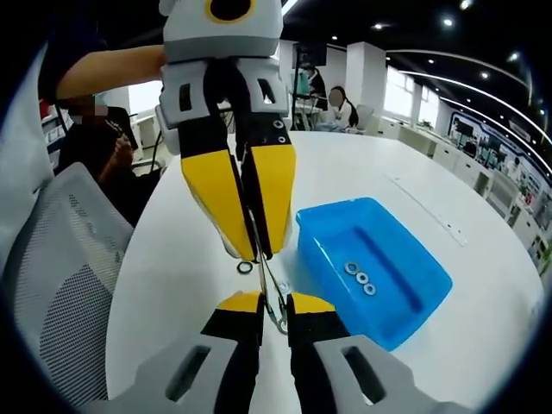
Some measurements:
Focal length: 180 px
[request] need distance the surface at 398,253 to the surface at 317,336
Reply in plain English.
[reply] Around 18.7cm, point to point.
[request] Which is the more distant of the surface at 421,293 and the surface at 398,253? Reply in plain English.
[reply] The surface at 398,253 sits farther back.
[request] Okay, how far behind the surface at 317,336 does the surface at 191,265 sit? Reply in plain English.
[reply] That's about 13.6cm.
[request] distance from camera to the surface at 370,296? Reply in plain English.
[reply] Approximately 16.7cm.
